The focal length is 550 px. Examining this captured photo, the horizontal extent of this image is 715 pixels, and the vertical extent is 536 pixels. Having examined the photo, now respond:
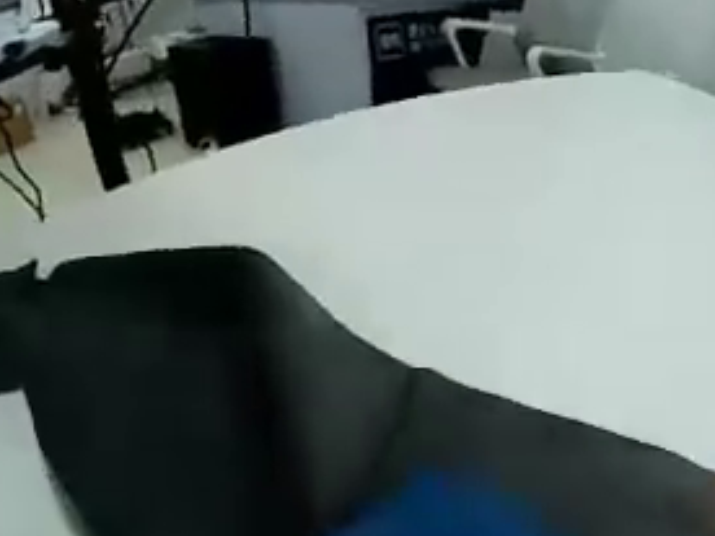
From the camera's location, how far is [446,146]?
0.41 metres

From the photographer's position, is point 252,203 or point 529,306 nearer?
point 529,306

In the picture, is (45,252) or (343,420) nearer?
(343,420)

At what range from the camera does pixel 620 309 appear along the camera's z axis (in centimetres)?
24.4

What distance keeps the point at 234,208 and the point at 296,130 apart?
147 mm

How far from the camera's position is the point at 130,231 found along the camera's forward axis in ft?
1.04

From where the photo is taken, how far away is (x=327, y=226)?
307 millimetres

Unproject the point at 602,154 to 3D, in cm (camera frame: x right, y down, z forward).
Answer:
(20.4, -10.3, 42.0)

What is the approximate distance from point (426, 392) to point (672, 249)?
20.4 cm

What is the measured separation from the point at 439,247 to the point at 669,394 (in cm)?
13.8

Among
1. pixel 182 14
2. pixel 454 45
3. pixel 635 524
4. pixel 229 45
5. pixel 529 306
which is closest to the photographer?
pixel 635 524

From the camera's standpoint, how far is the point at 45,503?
15.4 cm

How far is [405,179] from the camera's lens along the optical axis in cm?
35.9

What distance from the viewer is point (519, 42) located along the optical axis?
1.82 metres

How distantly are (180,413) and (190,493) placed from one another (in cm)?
3.7

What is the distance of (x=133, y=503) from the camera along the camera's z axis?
151 millimetres

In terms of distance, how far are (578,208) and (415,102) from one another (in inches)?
9.37

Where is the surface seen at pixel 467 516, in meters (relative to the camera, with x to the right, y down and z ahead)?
(0.034, 0.071, 0.147)

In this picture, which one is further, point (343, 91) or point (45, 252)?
point (343, 91)

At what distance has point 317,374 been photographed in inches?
7.14

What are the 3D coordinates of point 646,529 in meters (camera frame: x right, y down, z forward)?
(0.096, 0.076, 0.142)

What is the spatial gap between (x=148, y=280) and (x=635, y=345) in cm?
22.0

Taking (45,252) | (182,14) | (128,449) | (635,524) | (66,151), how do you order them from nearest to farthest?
(635,524), (128,449), (45,252), (66,151), (182,14)
